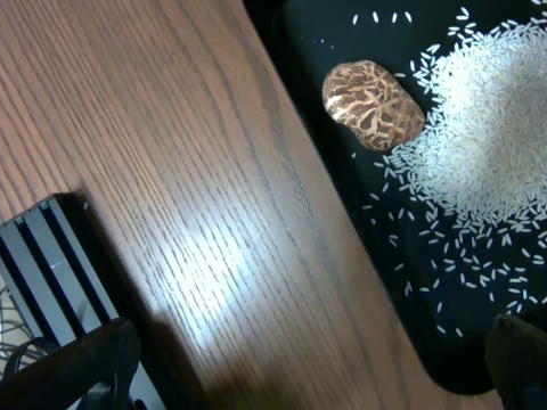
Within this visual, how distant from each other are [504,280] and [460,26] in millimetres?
163

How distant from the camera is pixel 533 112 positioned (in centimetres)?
21.2

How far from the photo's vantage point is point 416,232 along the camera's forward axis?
229 mm

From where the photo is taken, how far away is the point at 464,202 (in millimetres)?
223

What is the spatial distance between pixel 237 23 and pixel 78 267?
0.630 ft

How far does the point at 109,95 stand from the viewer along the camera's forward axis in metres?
0.266

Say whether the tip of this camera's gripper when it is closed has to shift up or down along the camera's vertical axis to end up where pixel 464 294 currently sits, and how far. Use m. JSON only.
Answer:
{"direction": "down", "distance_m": 0.024}

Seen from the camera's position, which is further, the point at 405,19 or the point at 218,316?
the point at 218,316

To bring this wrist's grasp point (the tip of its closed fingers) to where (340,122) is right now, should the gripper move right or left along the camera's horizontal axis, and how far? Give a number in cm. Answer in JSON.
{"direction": "right", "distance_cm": 3.1}

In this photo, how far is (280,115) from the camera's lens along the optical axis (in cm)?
24.6

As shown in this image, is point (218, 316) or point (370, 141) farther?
point (218, 316)

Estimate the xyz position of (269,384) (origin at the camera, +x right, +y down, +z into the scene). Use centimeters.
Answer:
(-0.2, 12.3, 25.5)

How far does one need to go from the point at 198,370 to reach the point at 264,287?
76mm

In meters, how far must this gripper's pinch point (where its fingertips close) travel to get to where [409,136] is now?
0.158

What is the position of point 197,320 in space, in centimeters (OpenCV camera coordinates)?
(-5.2, 8.0, 26.2)

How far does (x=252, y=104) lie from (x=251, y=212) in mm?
72

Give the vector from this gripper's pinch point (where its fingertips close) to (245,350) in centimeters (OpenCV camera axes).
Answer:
(-2.8, 6.6, 16.2)

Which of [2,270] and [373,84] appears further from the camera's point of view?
[2,270]

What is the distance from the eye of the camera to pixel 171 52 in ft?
0.845

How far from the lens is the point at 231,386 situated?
260 millimetres

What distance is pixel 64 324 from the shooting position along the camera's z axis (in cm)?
25.6

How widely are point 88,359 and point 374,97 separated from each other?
0.610 feet

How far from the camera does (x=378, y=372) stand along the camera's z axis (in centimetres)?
24.1

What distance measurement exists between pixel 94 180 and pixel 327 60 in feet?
0.589

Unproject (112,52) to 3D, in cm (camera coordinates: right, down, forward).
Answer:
(-11.0, -10.4, 26.5)
